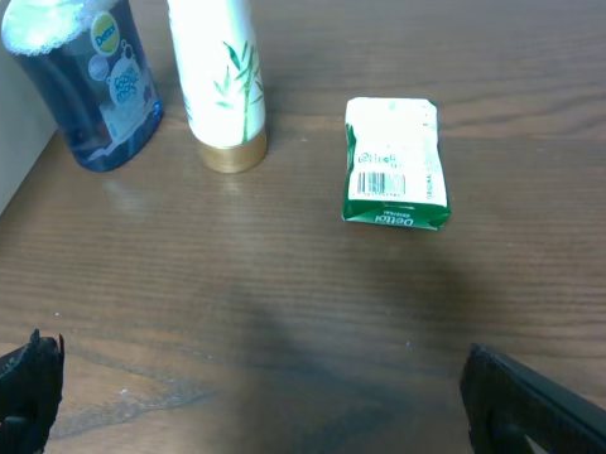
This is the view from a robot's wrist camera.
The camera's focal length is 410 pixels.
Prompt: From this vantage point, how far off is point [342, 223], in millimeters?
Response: around 248 millimeters

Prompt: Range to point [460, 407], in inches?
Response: around 7.5 inches

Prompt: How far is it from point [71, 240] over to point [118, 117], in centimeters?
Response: around 8.3 centimeters

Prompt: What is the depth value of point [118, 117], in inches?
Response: around 9.9 inches

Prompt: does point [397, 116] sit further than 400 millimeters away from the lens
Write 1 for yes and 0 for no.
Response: 0

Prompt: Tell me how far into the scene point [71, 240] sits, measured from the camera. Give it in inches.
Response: around 9.3 inches

